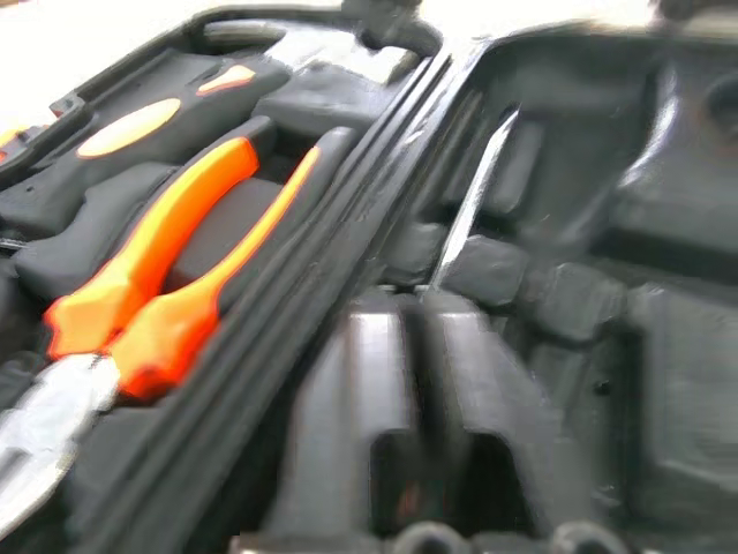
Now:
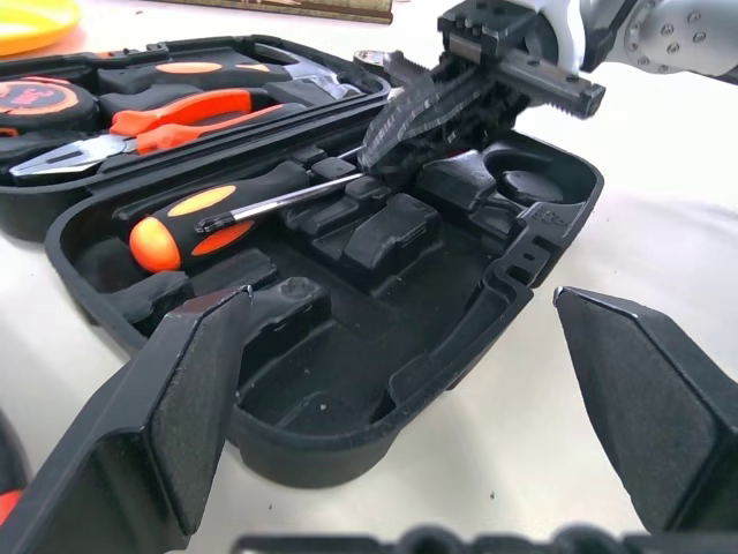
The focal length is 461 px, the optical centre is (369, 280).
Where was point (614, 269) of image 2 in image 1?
out of view
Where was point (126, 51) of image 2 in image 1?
[21, 137]
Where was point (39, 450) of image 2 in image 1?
out of view
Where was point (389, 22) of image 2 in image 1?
out of view
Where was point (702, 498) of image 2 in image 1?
on the gripper
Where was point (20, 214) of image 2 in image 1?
out of view
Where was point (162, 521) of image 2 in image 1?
on the gripper
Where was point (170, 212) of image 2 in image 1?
out of view
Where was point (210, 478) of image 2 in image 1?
on the gripper
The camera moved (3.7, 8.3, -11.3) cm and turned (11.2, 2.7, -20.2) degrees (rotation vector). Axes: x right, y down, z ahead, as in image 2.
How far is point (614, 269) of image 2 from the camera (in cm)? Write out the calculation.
Match in image 1: out of view, so can't triangulate
Depth ~ 22.9 cm
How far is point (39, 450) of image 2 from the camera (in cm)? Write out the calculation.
Match in image 1: out of view, so can't triangulate
Depth ~ 12.5 cm
